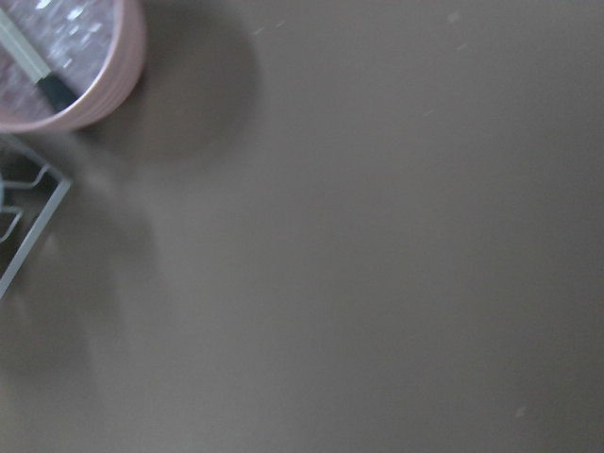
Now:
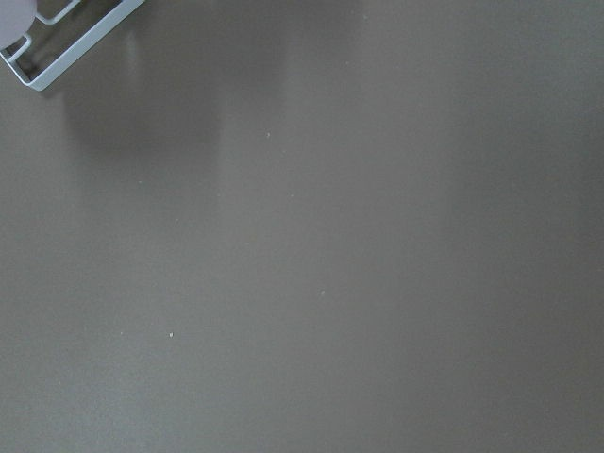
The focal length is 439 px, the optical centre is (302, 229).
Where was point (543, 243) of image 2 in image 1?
[336, 374]
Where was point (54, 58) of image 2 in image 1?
out of view
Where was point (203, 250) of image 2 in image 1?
[102, 420]
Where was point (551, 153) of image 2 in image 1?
[325, 303]
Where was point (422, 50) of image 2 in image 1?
[215, 245]
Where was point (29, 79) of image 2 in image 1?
out of view
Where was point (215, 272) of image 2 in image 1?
[114, 435]
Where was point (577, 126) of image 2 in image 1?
[340, 278]
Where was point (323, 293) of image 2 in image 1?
[187, 439]
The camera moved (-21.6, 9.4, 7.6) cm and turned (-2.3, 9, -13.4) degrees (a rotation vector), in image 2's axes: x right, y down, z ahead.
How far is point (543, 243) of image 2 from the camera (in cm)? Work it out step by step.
Match in image 1: (336, 374)
Lens distortion: small
Without the rotation = (336, 374) rotated by (2.3, -9, 13.4) degrees = (235, 352)
Shift in x = 235 - 543 = -308 px
Pixels from centre = 235 - 302 = -67 px
Depth = (focal length * move right - pixels from centre * move ahead) / shift = (439 * (-21.6) - (-67) * 7.6) / (-308) = (-9482.4 - (-509.2)) / (-308) = -8973.2 / (-308) = 29.1 cm
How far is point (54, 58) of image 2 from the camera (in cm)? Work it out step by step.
Match in image 1: out of view, so can't triangulate
Depth: about 30.9 cm
